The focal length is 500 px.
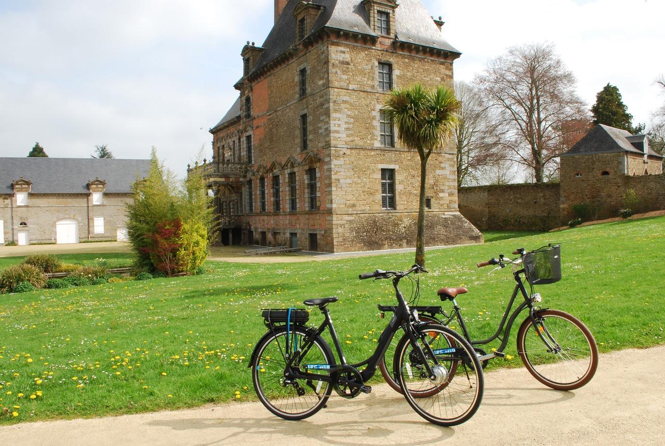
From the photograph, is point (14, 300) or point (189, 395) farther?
point (14, 300)

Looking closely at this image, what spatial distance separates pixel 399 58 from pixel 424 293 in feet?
59.6

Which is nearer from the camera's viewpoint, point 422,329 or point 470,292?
point 422,329

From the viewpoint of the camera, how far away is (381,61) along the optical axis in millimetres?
24453

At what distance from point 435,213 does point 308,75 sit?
31.1 feet

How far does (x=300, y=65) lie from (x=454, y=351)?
23389 mm

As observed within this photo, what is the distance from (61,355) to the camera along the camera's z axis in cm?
621

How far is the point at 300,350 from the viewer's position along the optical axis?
13.8ft

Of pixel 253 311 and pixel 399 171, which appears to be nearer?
pixel 253 311

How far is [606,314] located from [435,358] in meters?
4.16

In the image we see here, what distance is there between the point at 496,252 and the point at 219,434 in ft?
46.7

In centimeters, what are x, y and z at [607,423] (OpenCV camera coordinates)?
(209, 152, 380)

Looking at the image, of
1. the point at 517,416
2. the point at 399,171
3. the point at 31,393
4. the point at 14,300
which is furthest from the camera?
the point at 399,171

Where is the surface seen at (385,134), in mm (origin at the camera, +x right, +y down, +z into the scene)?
(2650, -4395, 24828)

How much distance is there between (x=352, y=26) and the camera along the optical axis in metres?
23.5

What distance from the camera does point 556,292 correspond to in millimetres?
8562

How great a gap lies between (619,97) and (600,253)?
1387 inches

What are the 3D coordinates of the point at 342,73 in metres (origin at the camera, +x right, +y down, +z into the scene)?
(0.47, -6.99, 23.31)

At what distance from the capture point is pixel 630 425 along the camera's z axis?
3736mm

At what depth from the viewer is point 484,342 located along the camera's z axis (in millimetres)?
4672

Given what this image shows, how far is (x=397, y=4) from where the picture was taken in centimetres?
2520

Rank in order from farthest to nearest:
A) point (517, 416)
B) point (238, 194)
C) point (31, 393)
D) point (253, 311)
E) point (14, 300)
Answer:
point (238, 194)
point (14, 300)
point (253, 311)
point (31, 393)
point (517, 416)

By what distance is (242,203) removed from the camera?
3350 cm
